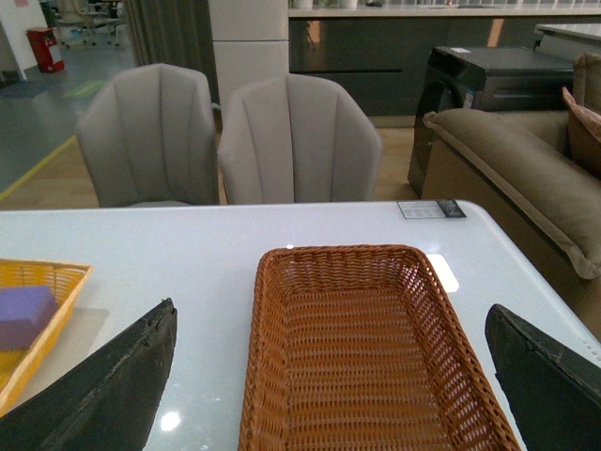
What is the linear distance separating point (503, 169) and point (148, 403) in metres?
1.292

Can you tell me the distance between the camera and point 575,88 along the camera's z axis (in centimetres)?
139.4

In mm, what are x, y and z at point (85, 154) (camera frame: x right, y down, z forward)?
(-654, -230, 1129)

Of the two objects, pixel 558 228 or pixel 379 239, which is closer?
pixel 379 239

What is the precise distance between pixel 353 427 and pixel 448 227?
1.630 feet

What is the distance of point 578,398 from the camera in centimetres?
7.1

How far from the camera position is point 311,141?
40.44 inches

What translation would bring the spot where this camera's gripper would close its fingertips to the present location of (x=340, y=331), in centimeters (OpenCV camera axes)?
(4.7, 11.8, 41.9)

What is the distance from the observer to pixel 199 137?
3.598ft

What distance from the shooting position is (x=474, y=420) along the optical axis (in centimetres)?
37.8

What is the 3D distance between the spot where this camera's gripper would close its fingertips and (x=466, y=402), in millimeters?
376

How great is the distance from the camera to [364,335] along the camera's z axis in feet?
1.684

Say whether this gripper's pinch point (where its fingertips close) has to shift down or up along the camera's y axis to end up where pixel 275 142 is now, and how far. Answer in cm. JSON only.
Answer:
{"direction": "up", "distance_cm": 26.1}

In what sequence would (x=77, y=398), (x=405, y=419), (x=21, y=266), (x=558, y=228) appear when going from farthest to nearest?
(x=558, y=228) → (x=21, y=266) → (x=405, y=419) → (x=77, y=398)

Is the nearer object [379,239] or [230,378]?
[230,378]

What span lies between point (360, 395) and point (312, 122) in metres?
0.751

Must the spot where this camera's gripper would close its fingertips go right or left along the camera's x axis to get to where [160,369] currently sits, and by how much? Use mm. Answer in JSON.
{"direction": "left", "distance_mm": 42}

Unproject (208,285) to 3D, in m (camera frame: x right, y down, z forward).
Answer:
(-0.146, 0.088, 0.595)

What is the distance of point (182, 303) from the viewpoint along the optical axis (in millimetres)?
560

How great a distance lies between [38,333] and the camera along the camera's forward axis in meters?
0.471

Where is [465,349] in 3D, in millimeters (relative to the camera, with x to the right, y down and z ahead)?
(185, 135, 418)

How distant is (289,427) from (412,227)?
494 millimetres

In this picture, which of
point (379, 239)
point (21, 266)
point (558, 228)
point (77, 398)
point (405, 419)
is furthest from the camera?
point (558, 228)

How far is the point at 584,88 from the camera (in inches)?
53.30

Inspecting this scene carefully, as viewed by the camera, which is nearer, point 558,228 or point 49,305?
point 49,305

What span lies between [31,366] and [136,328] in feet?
1.535
